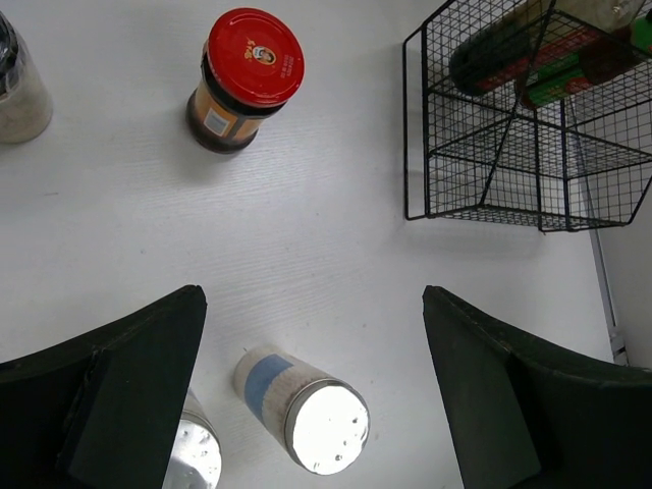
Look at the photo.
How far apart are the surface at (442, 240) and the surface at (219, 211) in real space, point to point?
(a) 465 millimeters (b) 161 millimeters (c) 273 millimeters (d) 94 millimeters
c
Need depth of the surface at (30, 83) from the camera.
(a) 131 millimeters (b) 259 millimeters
b
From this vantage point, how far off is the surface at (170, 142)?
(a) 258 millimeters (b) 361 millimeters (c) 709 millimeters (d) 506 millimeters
b
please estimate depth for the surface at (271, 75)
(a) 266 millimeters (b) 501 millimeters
a
